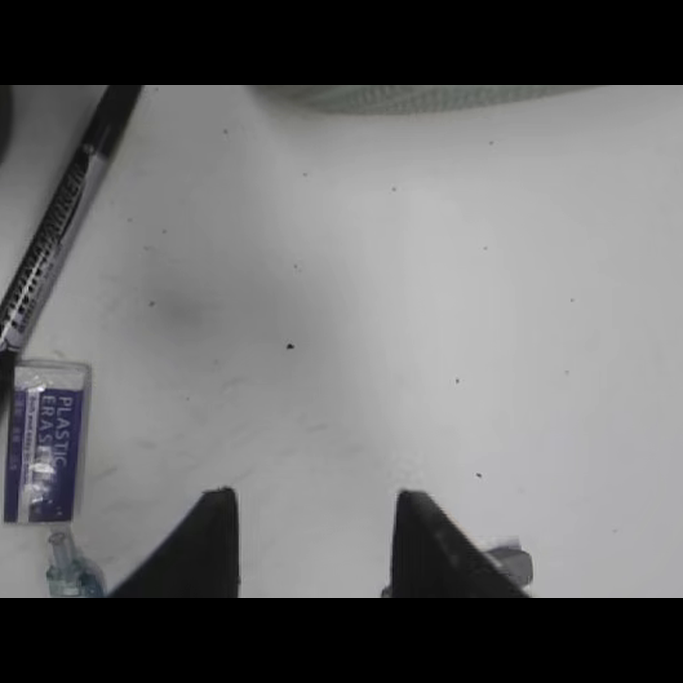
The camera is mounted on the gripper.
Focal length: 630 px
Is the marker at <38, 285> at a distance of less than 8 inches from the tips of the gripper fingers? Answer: yes
